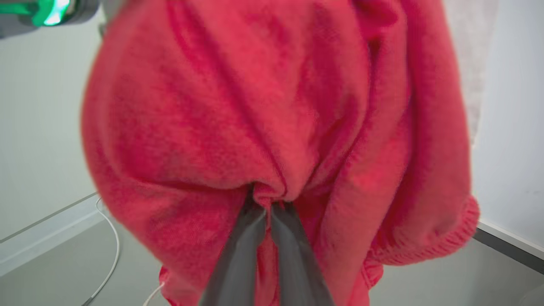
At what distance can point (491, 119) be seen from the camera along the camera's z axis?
1.465ft

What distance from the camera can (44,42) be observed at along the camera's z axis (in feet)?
1.68

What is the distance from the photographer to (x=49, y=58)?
1.593ft

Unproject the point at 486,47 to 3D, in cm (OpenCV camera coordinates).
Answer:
(44.4, -25.2, 39.7)

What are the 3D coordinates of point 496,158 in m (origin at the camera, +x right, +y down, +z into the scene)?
(0.540, -0.026, 0.472)

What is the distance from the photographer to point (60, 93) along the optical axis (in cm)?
52.6

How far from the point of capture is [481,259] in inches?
19.23

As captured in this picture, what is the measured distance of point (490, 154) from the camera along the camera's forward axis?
1.568 feet

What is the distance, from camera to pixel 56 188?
542 millimetres

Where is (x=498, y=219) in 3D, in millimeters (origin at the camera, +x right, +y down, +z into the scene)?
(602, 131, 517)

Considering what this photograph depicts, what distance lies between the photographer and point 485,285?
1.444 feet

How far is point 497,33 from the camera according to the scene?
0.38 m
